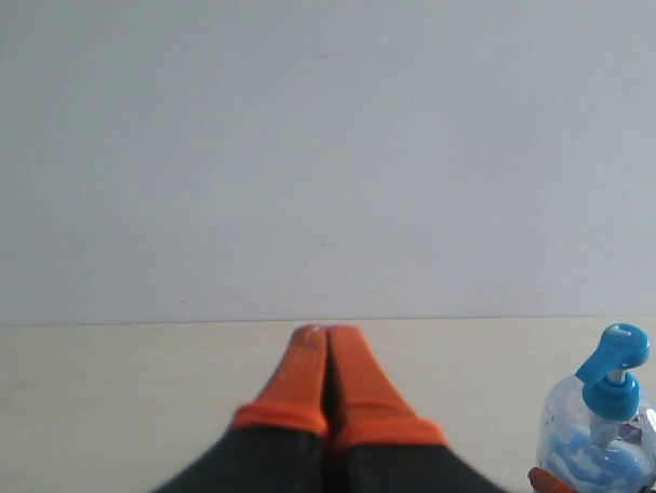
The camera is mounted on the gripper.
[request] How far does pixel column 369, row 410 lie from the point of view of this shot?
1. 12.4 inches
2. 3.3 inches
3. 6.4 inches
4. 24.1 inches
[reply] 2.
[request] What's the length of the vector from pixel column 534, row 199 to pixel column 407, row 212?
1. 6.5 inches
2. 4.1 inches
[reply] 1.
[request] Which one is more distant from the lens: pixel column 407, row 212 or pixel column 411, row 422?
1. pixel column 411, row 422
2. pixel column 407, row 212
[reply] 2.
[request] Pixel column 0, row 157 from pixel column 411, row 422, distance?
1. 41.1 inches
2. 23.4 inches
3. 126.9 inches
4. 72.2 inches
[reply] 2.
[request] Pixel column 477, row 235 to pixel column 372, row 151, how far?
1. 3.5 inches
2. 0.8 inches
3. 7.5 inches
4. 1.7 inches
[reply] 3.
[request] How far away does pixel column 0, row 157 sit from the point where this was shot?
1. 36.5 inches
2. 21.6 inches
3. 12.7 inches
4. 61.7 inches
[reply] 2.
